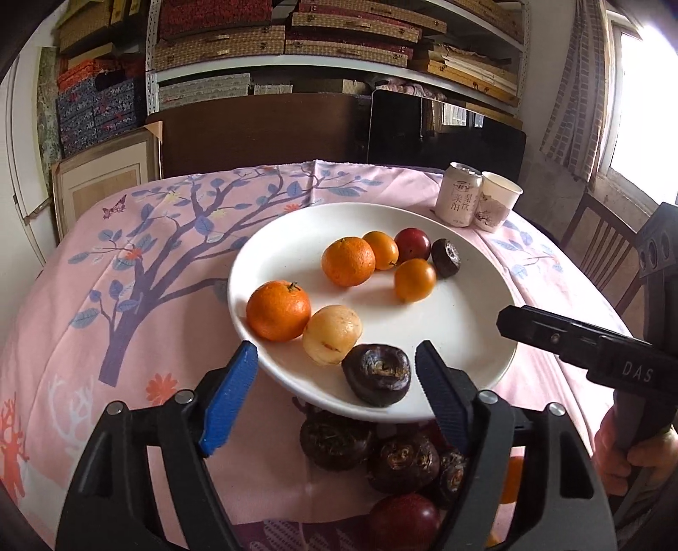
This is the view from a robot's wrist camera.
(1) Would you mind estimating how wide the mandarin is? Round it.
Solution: 4 cm
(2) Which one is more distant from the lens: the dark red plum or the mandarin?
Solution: My answer is the dark red plum.
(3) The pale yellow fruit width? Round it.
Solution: It measures about 3 cm.
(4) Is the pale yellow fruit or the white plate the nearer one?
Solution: Going with the pale yellow fruit.
